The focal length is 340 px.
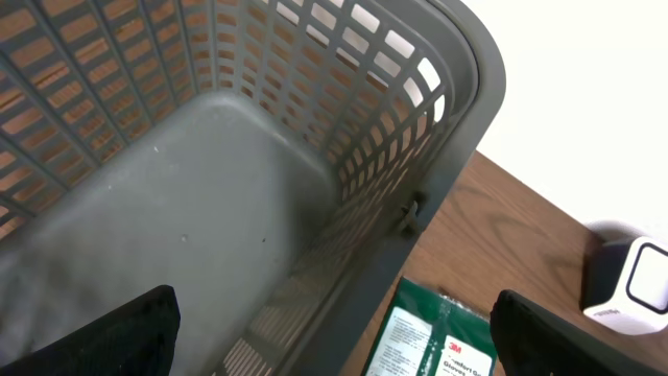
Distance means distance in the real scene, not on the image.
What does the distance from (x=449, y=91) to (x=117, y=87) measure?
0.996ft

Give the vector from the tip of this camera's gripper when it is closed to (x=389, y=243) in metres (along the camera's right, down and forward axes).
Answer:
(0.027, -0.007, 0.071)

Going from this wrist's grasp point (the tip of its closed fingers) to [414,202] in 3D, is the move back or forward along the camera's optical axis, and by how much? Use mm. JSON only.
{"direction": "forward", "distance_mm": 77}

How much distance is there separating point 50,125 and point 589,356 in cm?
37.9

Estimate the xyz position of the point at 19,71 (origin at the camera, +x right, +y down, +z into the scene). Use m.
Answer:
(-0.227, -0.083, 0.240)

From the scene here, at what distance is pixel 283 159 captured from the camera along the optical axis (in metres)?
0.460

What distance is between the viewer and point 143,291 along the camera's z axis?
36.1 cm

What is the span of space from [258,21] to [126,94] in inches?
5.97

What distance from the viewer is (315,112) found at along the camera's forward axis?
404mm

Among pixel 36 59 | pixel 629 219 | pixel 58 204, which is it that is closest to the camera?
pixel 36 59

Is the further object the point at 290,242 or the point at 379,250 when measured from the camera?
the point at 290,242

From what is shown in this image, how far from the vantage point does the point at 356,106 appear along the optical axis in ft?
1.162

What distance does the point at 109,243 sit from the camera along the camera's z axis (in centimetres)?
36.9

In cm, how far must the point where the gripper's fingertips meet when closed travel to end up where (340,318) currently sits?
5.6

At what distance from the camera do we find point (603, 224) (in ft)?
1.800

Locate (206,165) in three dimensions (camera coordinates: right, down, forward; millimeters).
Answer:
(-165, -29, 428)

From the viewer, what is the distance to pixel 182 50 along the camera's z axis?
1.190 ft

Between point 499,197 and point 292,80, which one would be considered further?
point 499,197

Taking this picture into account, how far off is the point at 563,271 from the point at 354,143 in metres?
0.399

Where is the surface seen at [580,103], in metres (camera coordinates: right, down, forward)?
(0.314, -0.108, 0.431)

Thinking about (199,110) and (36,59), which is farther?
(199,110)

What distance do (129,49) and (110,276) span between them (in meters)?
0.232

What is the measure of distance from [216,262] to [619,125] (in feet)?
1.725

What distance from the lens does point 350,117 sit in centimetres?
37.3

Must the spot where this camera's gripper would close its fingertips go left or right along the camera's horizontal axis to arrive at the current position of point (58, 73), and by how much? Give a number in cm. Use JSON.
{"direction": "left", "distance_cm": 21.8}

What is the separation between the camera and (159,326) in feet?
0.279

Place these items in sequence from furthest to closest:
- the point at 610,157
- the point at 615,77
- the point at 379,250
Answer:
the point at 610,157
the point at 615,77
the point at 379,250
